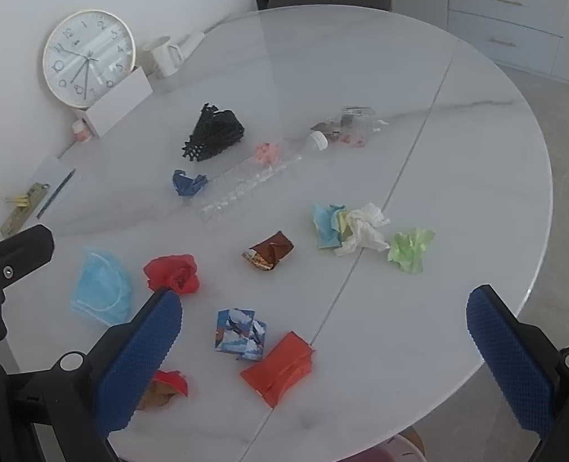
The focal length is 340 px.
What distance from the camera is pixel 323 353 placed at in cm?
38.0

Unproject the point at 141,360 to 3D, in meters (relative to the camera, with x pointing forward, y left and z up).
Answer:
(0.092, 0.043, -0.039)

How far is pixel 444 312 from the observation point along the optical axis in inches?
14.59

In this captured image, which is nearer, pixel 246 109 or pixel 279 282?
pixel 279 282

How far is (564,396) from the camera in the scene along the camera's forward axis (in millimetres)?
55

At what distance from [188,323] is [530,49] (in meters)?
2.39

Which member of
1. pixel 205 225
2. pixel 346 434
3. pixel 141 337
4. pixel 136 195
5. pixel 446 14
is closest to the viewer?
pixel 141 337

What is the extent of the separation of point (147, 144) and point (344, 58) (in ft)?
1.60

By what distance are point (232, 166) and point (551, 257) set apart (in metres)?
1.26

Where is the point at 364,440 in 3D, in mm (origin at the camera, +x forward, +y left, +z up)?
(312, -77, -227)

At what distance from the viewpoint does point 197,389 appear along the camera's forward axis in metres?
0.38

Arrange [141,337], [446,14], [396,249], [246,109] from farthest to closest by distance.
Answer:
[446,14]
[246,109]
[396,249]
[141,337]

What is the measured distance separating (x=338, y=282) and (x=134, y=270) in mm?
313

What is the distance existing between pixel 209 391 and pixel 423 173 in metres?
0.43

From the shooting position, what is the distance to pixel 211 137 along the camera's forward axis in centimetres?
58.8

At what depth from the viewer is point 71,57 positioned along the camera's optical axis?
0.66m

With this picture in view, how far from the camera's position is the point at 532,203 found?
0.41 m

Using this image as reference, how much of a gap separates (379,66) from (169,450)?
803 millimetres

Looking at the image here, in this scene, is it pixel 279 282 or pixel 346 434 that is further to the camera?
pixel 279 282

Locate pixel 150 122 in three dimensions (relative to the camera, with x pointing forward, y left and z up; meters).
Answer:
(0.737, 0.321, 0.244)

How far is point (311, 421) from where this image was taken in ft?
1.11

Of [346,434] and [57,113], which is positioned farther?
[57,113]

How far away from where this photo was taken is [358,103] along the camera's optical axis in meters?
0.62
